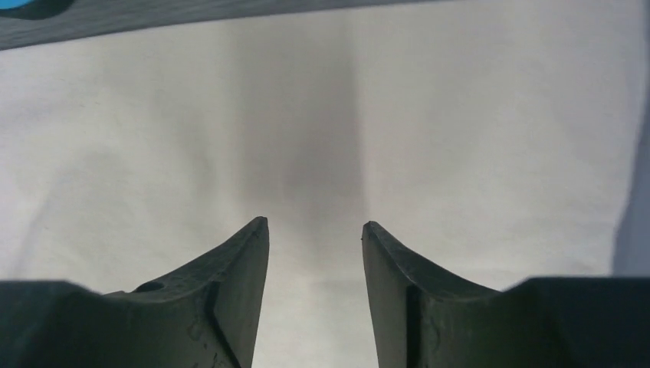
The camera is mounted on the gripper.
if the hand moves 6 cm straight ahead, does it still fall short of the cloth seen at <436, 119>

No

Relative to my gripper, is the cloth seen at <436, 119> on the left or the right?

Right

